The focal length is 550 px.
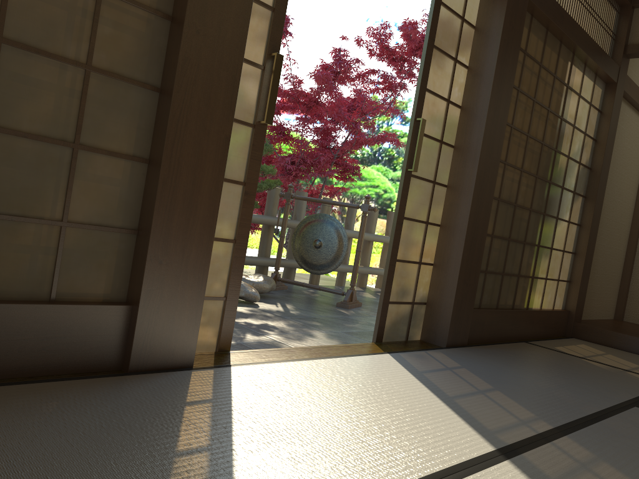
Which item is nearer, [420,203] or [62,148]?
[62,148]

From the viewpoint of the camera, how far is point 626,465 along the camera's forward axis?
5.89 ft

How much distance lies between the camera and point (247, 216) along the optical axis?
239 cm

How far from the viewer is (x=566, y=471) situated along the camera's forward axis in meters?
1.66

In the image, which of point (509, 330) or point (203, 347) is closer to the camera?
point (203, 347)

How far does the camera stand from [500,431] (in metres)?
1.93

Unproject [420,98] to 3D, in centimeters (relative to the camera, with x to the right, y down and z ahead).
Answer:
(58, -80, 314)

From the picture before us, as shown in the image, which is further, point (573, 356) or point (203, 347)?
point (573, 356)

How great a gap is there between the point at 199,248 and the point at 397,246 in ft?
4.81

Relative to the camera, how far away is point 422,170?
10.7ft

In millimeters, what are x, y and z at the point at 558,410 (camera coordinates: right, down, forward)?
(1007, 720, 2335)

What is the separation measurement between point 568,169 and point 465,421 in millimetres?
3179

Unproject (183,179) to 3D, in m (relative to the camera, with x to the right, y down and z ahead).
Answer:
(-0.48, -0.21, 1.94)

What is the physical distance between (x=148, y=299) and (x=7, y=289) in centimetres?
43

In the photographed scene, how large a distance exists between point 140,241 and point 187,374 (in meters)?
0.50

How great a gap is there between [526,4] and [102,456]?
11.3ft

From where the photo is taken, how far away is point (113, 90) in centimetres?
181

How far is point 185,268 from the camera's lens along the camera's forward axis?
6.54ft

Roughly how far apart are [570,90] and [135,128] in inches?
143

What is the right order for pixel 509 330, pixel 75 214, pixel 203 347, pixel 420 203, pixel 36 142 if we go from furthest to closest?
pixel 509 330 > pixel 420 203 > pixel 203 347 > pixel 75 214 > pixel 36 142

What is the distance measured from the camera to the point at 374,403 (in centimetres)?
199

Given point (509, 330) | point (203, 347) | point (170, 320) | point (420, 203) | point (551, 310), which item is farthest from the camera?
point (551, 310)

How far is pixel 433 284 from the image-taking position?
11.3ft
